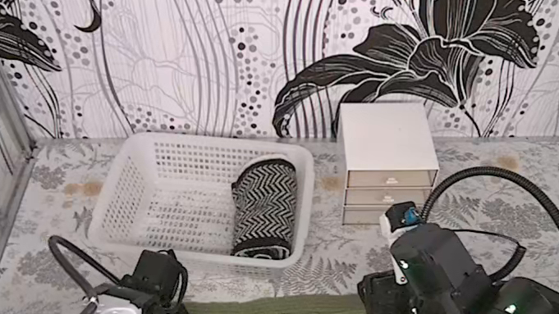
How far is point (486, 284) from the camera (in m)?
0.601
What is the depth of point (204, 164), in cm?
111.9
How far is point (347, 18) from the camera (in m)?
1.064
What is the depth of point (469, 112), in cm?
122.5
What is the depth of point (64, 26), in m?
1.065
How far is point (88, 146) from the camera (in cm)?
123.2
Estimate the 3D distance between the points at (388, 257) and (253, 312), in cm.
25.7
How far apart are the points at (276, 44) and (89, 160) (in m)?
0.443
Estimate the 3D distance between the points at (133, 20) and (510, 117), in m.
0.768
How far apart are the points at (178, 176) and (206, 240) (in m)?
0.149
